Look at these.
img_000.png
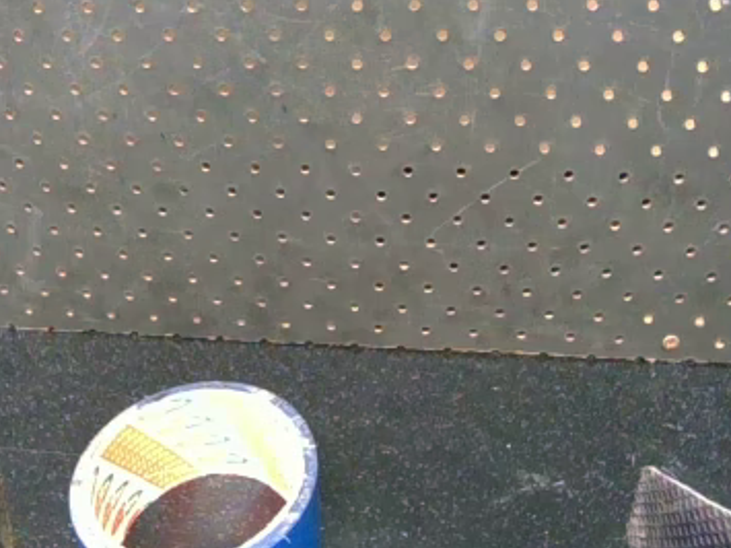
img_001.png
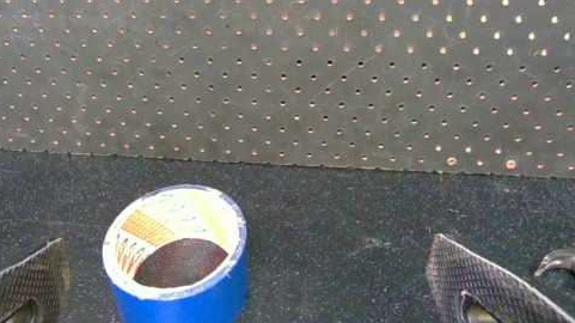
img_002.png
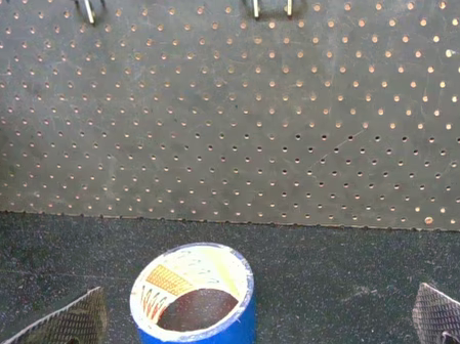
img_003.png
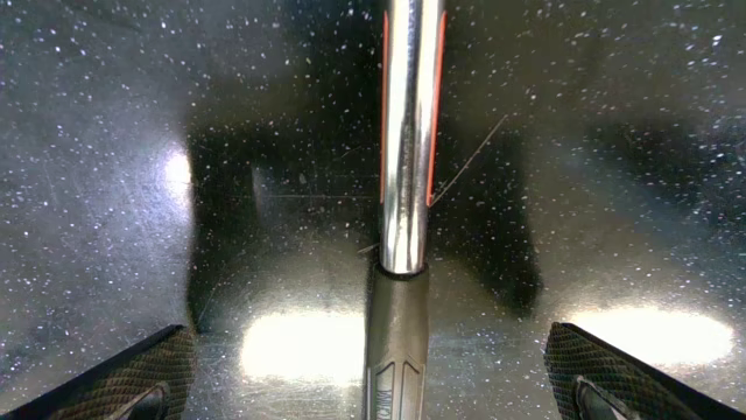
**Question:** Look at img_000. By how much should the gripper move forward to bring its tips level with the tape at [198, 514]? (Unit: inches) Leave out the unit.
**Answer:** 5.0

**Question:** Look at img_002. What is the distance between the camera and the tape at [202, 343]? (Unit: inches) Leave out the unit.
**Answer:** 8.0

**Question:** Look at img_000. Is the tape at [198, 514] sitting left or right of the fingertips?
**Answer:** left

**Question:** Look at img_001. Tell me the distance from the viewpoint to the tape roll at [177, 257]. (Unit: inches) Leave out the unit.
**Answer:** 11.3

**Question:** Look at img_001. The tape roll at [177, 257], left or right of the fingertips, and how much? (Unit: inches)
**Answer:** left 2.2

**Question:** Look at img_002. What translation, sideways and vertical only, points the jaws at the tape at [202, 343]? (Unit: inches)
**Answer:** left 1.4, down 4.2

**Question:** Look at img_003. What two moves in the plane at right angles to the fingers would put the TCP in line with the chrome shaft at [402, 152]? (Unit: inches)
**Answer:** right 0.2, up 1.9

